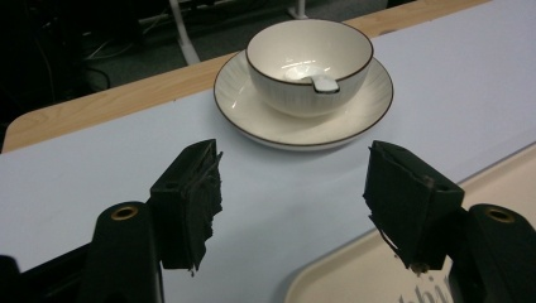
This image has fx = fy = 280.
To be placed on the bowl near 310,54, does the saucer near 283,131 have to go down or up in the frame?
up

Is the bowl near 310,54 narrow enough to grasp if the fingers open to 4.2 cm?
no

